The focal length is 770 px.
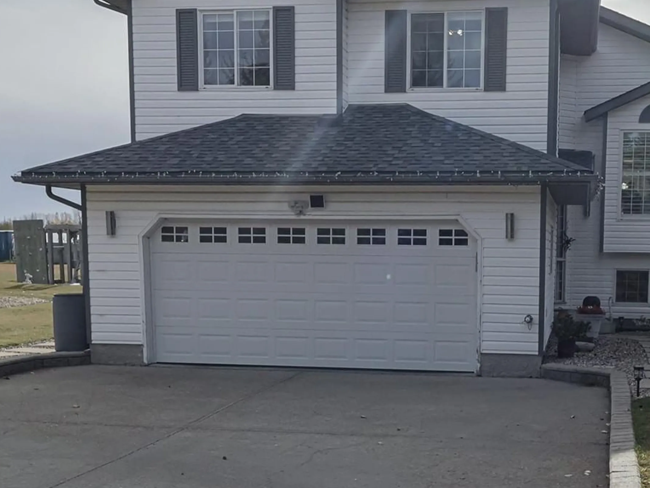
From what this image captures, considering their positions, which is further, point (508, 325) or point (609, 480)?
point (508, 325)

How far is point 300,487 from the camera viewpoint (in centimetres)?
648

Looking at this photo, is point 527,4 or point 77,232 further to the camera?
point 77,232

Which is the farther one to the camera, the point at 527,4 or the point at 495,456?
the point at 527,4

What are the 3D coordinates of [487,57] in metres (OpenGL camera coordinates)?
(2.62, 3.00, -12.17)

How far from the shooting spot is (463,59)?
1243 cm

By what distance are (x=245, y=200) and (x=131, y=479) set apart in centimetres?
553

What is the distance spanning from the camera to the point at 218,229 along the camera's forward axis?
12.0 meters

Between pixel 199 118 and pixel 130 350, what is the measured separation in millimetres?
3935

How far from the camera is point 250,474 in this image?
270 inches

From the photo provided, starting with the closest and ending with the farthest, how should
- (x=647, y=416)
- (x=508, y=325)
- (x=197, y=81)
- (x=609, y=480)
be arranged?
(x=609, y=480)
(x=647, y=416)
(x=508, y=325)
(x=197, y=81)

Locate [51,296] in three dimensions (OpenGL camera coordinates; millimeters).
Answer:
(-8955, -1693, -26412)

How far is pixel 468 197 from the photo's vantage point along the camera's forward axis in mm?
10862

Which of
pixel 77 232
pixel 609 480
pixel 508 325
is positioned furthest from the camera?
pixel 77 232

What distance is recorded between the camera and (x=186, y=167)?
1138 centimetres

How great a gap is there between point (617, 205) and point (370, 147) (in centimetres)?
653

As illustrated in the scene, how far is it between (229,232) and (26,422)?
163 inches

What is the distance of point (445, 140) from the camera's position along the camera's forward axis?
1154 centimetres

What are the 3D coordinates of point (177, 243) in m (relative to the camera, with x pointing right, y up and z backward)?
(-2.26, 0.02, -12.15)

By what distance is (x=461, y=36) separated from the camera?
12.4 metres

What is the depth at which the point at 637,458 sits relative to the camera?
20.5ft

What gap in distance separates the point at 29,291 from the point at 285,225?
62.7 ft

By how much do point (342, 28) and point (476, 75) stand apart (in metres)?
2.33
